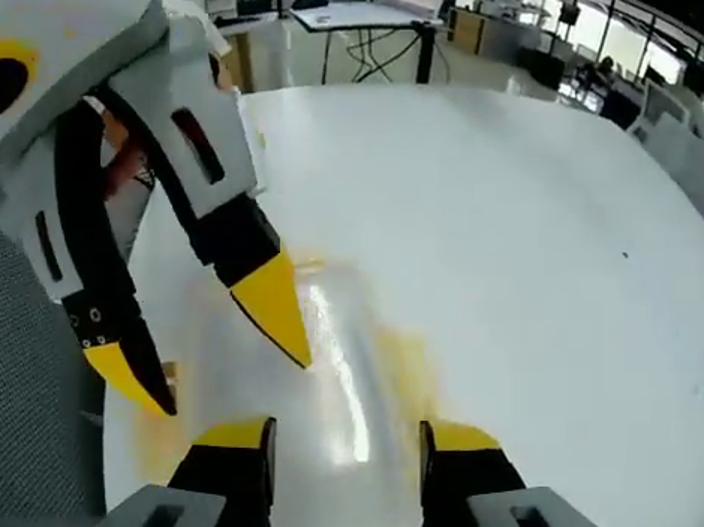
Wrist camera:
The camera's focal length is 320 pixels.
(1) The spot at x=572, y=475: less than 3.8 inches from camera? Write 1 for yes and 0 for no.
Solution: 0
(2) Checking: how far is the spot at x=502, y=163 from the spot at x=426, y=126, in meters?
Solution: My estimate is 0.134 meters.
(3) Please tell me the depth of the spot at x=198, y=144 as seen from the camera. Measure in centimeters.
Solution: Close to 8.3 centimeters.
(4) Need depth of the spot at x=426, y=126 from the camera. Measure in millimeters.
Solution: Somewhere near 461 millimeters.
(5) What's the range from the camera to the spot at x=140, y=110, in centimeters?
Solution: That's 7.1 centimeters.
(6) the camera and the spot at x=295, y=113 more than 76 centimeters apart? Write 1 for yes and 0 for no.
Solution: 0
